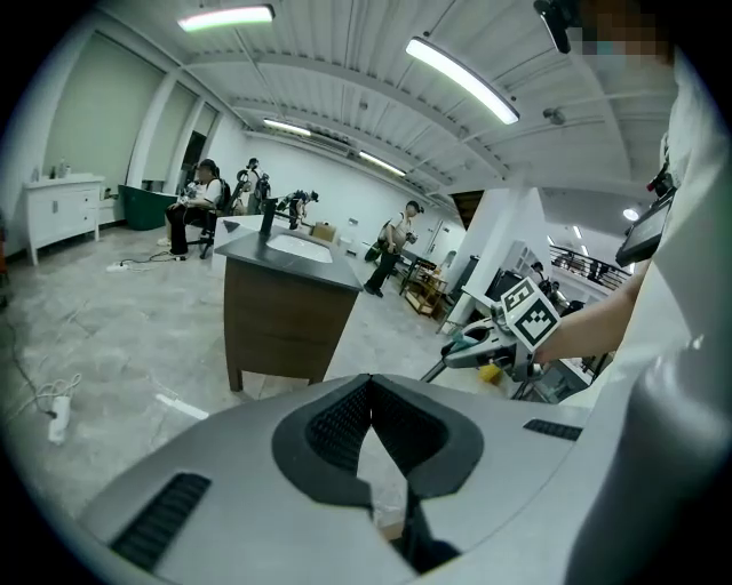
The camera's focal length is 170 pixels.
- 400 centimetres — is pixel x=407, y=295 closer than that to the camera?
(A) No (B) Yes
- (B) Yes
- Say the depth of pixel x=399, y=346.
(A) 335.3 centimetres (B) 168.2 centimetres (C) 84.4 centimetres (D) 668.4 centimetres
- (B) 168.2 centimetres
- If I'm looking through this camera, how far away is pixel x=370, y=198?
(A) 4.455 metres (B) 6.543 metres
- (A) 4.455 metres
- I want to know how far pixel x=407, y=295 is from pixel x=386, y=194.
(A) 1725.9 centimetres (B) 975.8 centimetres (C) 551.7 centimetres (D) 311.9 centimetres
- (D) 311.9 centimetres
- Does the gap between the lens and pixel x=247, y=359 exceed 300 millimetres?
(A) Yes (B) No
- (A) Yes
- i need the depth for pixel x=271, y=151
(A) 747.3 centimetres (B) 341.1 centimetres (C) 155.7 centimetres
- (B) 341.1 centimetres
